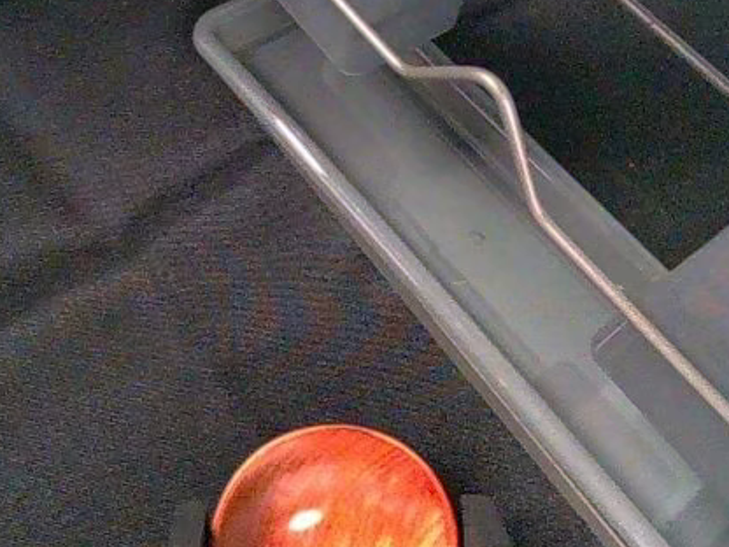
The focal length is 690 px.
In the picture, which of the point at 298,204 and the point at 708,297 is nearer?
the point at 708,297

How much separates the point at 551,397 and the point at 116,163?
0.159 metres

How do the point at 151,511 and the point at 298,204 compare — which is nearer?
the point at 151,511

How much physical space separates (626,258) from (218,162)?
13.8 cm

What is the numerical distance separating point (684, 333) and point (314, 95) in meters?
0.144

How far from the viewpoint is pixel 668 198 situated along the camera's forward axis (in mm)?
255

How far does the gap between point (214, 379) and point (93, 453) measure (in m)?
0.040

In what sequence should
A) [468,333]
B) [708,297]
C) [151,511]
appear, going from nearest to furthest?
[708,297]
[151,511]
[468,333]

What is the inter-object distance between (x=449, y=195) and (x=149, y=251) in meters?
0.099

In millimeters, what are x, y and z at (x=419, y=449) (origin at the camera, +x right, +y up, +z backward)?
(16, -51, -203)

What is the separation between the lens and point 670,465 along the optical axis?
19.9 cm

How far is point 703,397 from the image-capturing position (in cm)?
14.3

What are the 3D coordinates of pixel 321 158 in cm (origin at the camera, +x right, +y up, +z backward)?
(-1.4, 3.7, -22.1)

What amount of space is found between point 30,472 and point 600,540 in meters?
0.161

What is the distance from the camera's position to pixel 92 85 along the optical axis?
0.242 metres

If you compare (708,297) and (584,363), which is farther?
(584,363)

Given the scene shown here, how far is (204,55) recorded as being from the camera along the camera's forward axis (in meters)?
0.243

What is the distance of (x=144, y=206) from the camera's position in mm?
225

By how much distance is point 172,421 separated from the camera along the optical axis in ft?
0.646

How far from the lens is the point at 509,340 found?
20.9 cm

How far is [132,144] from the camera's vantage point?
23.4cm

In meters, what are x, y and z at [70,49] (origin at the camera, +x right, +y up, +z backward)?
(-0.110, 0.084, -0.247)

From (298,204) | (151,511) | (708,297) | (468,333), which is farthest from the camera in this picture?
(298,204)
